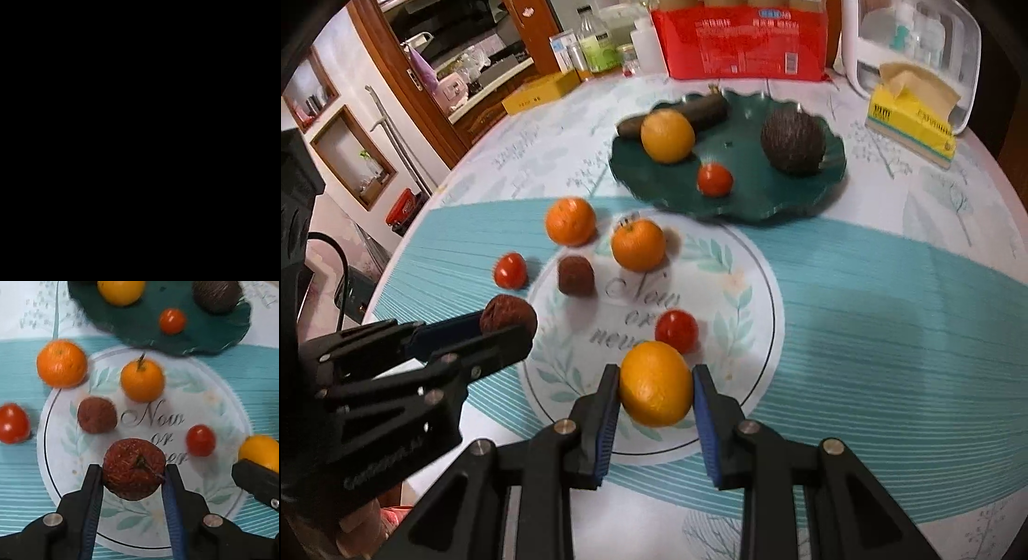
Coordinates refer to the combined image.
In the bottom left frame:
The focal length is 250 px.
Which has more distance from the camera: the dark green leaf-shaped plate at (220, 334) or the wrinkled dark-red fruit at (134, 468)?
The dark green leaf-shaped plate, it's more distant.

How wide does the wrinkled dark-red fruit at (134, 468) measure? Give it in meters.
roughly 0.028m

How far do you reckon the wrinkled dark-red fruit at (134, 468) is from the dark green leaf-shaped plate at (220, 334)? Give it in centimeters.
approx 22.7cm

